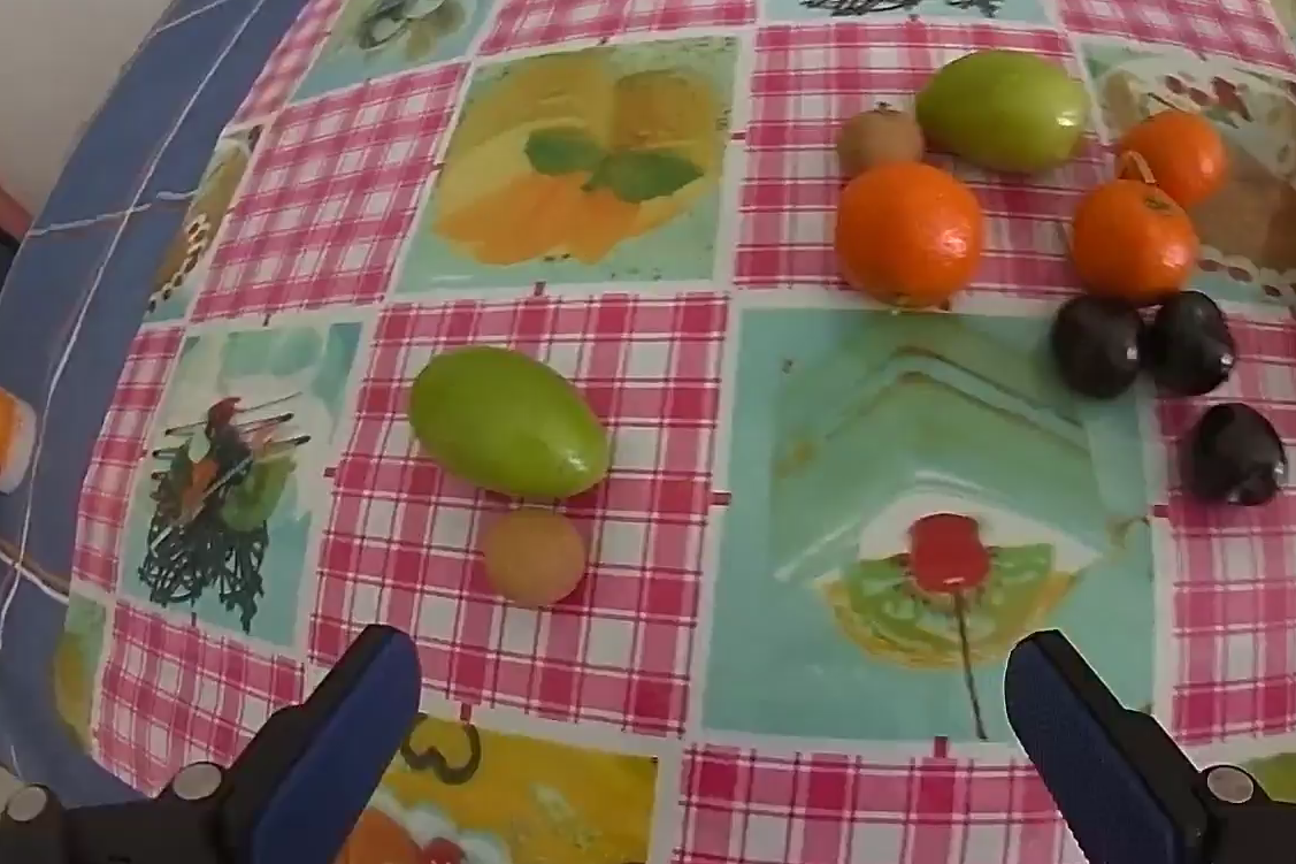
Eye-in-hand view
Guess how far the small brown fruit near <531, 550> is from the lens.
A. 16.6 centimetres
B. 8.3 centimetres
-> A. 16.6 centimetres
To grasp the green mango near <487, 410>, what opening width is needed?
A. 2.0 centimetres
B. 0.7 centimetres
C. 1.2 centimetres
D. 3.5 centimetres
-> D. 3.5 centimetres
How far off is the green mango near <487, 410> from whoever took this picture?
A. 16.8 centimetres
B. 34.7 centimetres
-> A. 16.8 centimetres
